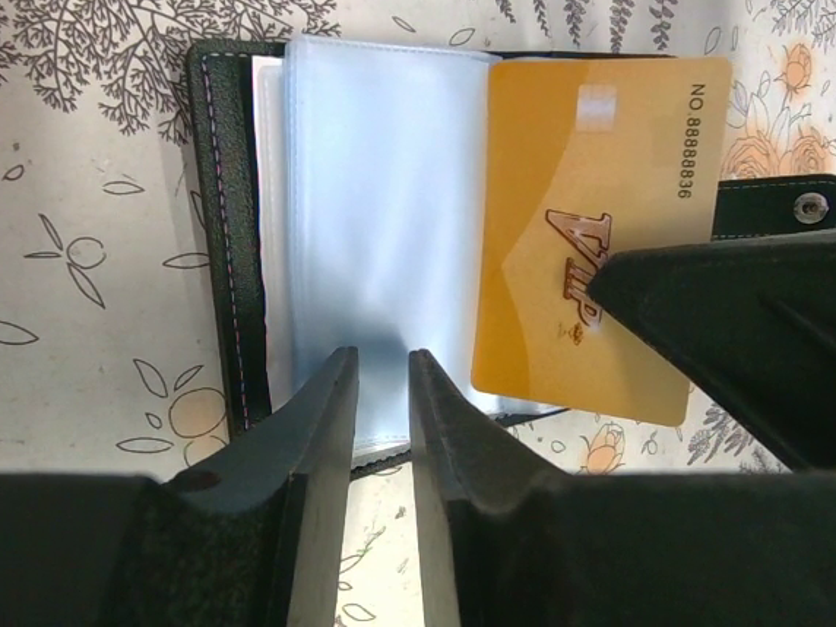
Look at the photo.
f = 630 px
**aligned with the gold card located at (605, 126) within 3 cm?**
Nope

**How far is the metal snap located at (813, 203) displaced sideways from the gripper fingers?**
13.2 cm right

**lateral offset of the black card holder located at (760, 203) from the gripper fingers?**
11.7 cm right

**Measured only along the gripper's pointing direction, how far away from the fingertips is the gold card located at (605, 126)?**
3.9 cm

